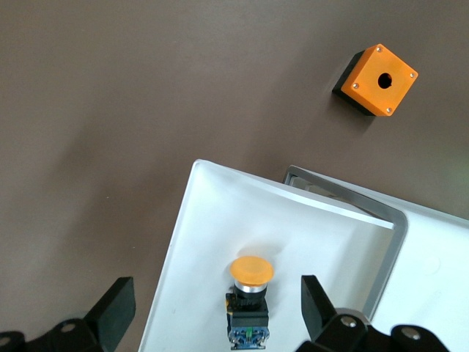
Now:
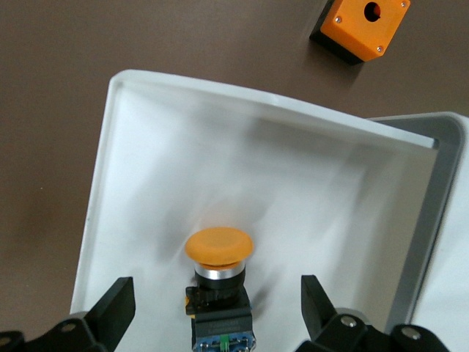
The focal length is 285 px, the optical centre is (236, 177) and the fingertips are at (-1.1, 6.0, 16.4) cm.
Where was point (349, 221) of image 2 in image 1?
[340, 258]
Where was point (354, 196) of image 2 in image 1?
[346, 241]
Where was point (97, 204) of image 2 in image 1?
[177, 236]
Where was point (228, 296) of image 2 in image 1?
[254, 303]
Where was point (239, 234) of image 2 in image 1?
[265, 264]
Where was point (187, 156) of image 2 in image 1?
[236, 210]
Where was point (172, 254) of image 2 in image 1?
[219, 270]
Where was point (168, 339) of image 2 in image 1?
[211, 325]
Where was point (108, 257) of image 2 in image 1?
[178, 269]
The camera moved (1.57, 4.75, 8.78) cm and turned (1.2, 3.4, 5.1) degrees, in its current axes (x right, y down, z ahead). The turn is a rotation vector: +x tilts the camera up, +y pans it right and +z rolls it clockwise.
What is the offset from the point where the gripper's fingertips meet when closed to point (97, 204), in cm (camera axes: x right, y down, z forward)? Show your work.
Same point in image 1: (177, 236)
Lens distortion: small
Without the rotation = (177, 236) rotated by (-1.2, -3.4, -5.1) degrees = (165, 249)
Shift in x = 165 - 97 = 68 px
Pixels from centre = 165 - 236 = -71 px
Depth = (focal length × move right - pixels from centre × move ahead) / shift = (285 × 1.57 - (-71) × 8.78) / 68 = (447.45 - (-623.38)) / 68 = 1070.83 / 68 = 15.7 cm
Right of the camera = (x - centre x) × depth / focal length = (97 - 236) × 15.7 / 285 = -7.7 cm
Down from the camera = (y - centre y) × depth / focal length = (204 - 177) × 15.7 / 285 = 1.5 cm
From the fingertips = (right, down, depth) - fingertips = (-7.7, 1.5, 15.7) - (-1.1, 6.0, 16.4) = (-6.6, -4.5, -0.7) cm
Would the fingertips close on that exact spot? no
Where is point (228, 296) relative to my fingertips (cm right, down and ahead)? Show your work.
Same point in image 1: (254, 303)
Lens distortion: small
Without the rotation = (254, 303) rotated by (-1.2, -3.4, -5.1) degrees = (249, 308)
Shift in x = 249 - 228 = 21 px
Pixels from centre = 249 - 236 = 13 px
Depth = (focal length × move right - pixels from centre × move ahead) / shift = (285 × 1.57 - 13 × 8.78) / 21 = (447.45 - 114.14) / 21 = 333.31 / 21 = 15.9 cm
Right of the camera = (x - centre x) × depth / focal length = (228 - 236) × 15.9 / 285 = -0.4 cm
Down from the camera = (y - centre y) × depth / focal length = (296 - 177) × 15.9 / 285 = 6.6 cm
From the fingertips = (right, down, depth) - fingertips = (-0.4, 6.6, 15.9) - (-1.1, 6.0, 16.4) = (0.7, 0.6, -0.5) cm
Would the fingertips close on that exact spot? yes
